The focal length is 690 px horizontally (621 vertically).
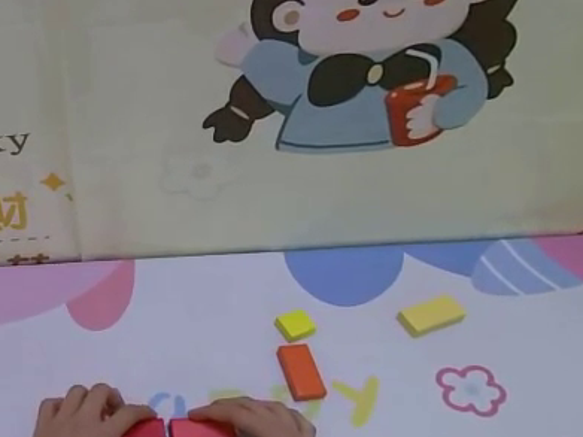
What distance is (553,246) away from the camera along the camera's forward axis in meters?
0.908

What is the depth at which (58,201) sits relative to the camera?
2.359 ft

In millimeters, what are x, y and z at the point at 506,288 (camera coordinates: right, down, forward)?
(217, 83, 845)

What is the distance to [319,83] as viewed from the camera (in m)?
0.685

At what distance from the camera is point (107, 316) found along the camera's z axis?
733 millimetres

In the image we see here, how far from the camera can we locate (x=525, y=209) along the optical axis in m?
0.872

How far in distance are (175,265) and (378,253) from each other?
232 millimetres

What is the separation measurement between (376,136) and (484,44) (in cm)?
12.8

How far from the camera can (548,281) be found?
859 millimetres

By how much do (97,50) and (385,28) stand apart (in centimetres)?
25.4

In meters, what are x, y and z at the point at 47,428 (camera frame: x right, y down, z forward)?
(-0.213, 0.212, 0.593)

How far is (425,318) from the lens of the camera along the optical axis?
31.08 inches

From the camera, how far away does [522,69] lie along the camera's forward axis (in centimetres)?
73.6

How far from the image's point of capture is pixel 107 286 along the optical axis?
76.2cm

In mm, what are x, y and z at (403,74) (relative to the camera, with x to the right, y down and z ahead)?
(98, -150, 704)
